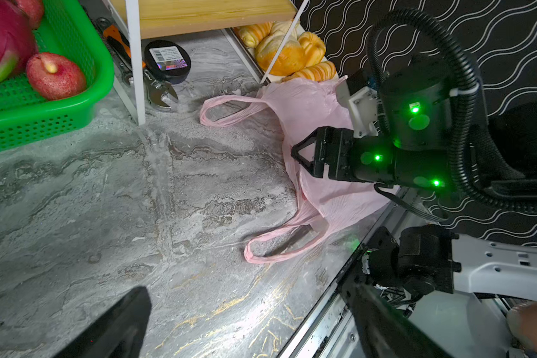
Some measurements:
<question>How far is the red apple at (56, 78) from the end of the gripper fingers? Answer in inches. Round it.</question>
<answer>14</answer>
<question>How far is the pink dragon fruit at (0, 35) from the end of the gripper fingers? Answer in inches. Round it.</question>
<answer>15</answer>
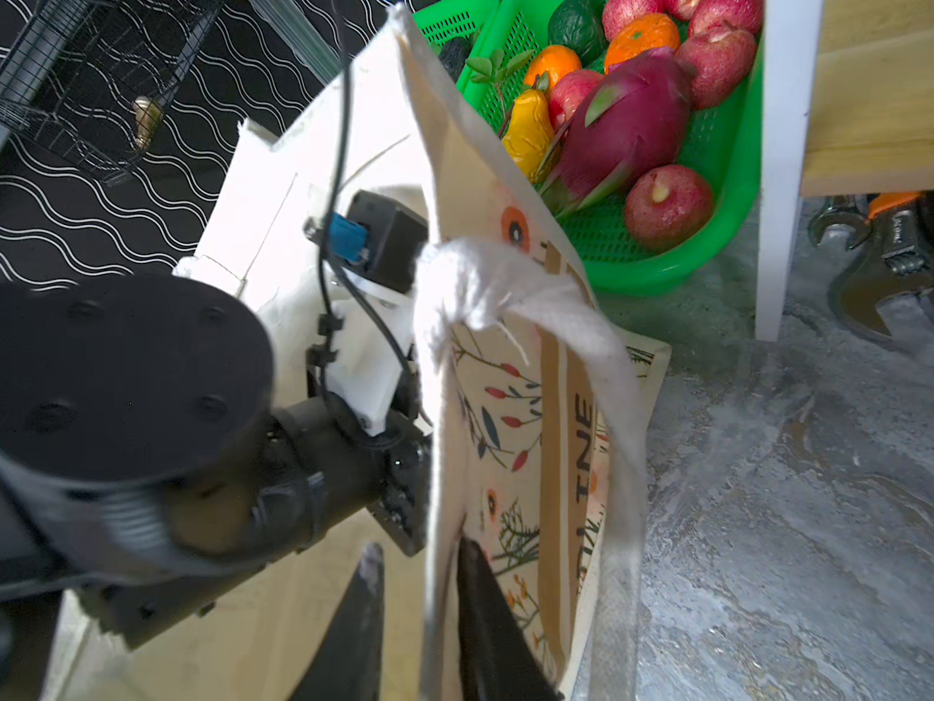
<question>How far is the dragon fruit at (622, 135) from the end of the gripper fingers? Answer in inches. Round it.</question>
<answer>13</answer>
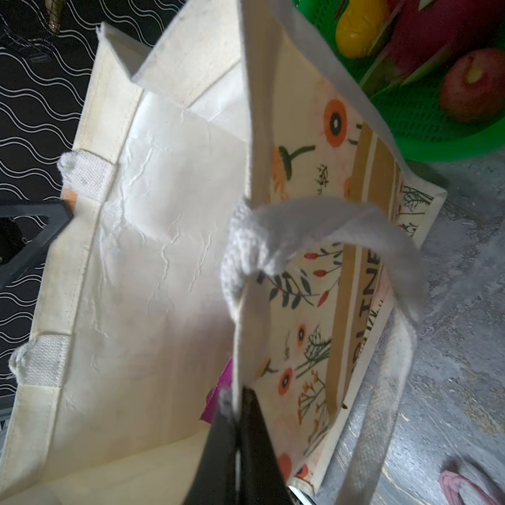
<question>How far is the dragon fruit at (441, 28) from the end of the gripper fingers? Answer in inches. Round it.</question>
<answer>14</answer>
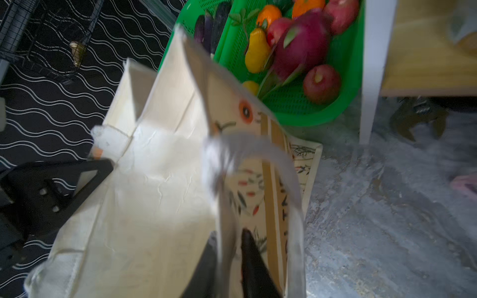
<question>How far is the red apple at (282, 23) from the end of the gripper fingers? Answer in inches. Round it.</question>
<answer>16</answer>
